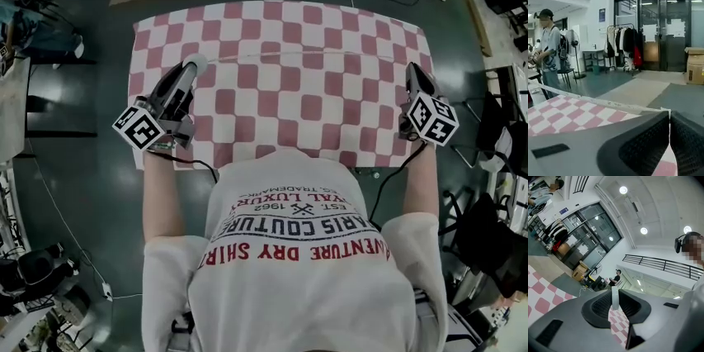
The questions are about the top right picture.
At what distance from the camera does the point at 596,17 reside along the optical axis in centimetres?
378.1

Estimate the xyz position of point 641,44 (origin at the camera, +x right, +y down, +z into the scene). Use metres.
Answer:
(0.731, -1.360, 3.435)

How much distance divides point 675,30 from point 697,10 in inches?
33.33

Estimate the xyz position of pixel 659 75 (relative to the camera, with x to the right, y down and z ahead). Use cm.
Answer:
(119.6, -32.0, 304.6)

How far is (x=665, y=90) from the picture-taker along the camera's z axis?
87.88 inches

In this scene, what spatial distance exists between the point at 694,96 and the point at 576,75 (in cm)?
353.7

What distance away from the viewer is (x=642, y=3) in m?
2.889

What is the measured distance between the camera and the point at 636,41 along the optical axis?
10.651 feet

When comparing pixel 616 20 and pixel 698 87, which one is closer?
pixel 698 87

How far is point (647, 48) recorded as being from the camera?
3.359m

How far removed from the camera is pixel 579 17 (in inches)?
170.41

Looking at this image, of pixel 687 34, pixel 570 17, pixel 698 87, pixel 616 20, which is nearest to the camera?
pixel 698 87

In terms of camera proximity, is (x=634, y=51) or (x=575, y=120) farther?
(x=634, y=51)

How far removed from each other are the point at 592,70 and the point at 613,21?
1.928m

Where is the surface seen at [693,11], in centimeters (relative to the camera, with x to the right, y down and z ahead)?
(191.1, -204.4, 208.9)

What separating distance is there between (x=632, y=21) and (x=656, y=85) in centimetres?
229.4

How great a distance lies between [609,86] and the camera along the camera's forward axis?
2.958m

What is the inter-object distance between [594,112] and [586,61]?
4110 millimetres

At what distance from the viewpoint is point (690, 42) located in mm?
2446

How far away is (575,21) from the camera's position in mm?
4529

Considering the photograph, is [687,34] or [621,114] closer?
[621,114]

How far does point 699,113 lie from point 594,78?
2988 mm

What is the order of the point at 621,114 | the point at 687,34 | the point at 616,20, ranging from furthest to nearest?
the point at 616,20
the point at 687,34
the point at 621,114
